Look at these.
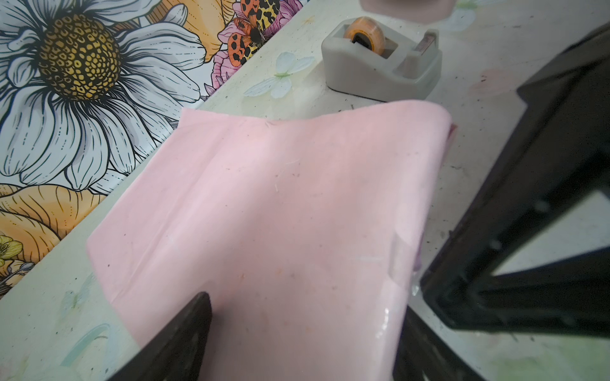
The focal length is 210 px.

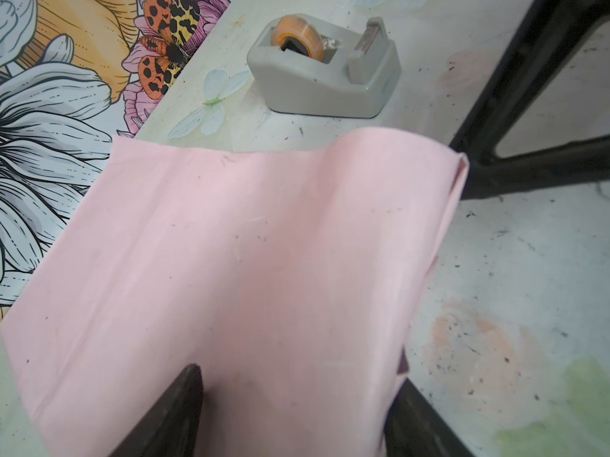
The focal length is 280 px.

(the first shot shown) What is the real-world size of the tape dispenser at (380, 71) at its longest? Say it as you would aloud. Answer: twelve centimetres
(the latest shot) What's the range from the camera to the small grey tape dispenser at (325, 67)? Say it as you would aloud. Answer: twenty-one centimetres
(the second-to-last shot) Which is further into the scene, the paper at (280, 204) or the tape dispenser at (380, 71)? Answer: the tape dispenser
